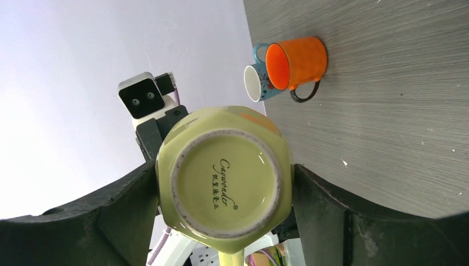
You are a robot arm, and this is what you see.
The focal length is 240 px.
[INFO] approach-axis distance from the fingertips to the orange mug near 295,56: 11.2 in
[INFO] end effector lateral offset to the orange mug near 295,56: 4.5 in to the right
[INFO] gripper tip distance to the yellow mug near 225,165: 1.5 in
